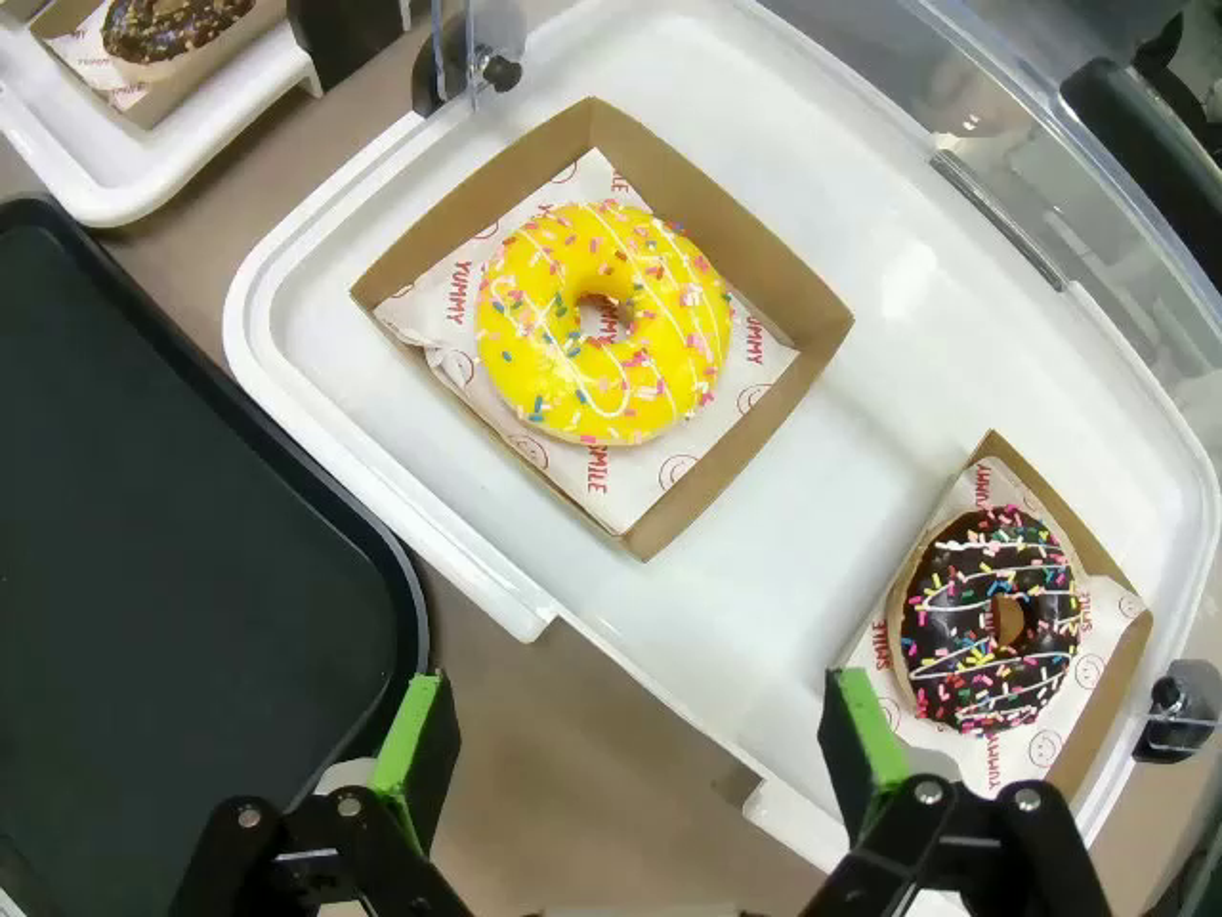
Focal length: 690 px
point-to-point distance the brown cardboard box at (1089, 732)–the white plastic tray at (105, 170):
53.2cm
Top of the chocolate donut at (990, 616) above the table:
4.4cm
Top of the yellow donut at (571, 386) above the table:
4.3cm
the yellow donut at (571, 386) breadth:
9.1cm
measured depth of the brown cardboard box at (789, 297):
25.9cm
